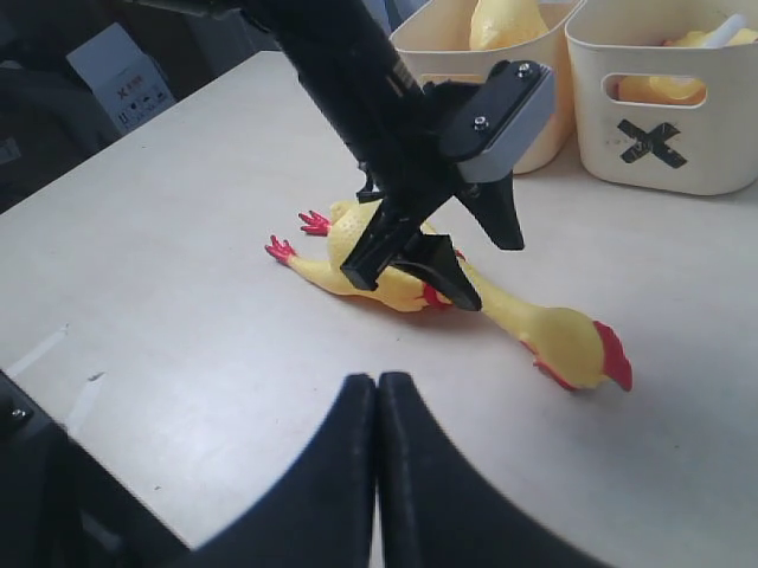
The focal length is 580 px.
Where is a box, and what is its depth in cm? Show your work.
Location: (122, 76)
Edge pixels: (96, 96), (149, 59)
Span in pixels = √((149 - 96)² + (96 - 59)²) = 65 px
Physical span ≈ 19.4 cm
Depth = focal length × physical span / span in pixels = 580 × 19.4 / 65 = 173.1 cm
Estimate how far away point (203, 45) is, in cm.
195.6
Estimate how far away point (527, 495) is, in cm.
36.1
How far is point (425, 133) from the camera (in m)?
0.301
